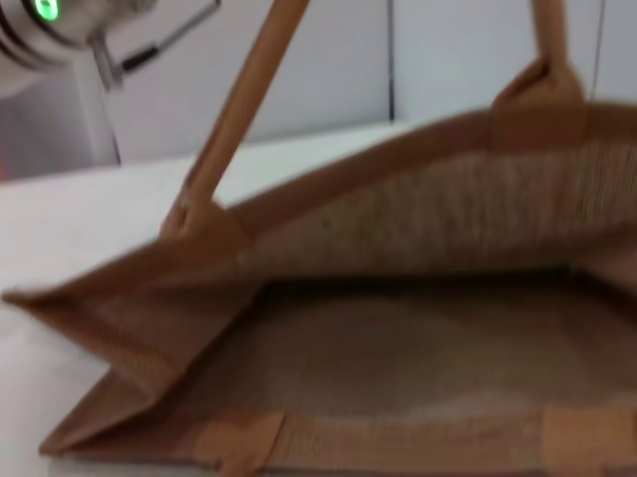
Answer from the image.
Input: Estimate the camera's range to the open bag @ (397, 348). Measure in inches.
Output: 14.4
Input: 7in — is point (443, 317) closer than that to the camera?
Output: No.
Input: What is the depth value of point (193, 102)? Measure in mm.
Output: 773
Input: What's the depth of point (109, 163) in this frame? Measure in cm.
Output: 79.1
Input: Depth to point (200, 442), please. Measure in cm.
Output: 30.7
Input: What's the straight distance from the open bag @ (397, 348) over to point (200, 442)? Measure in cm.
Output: 12.8
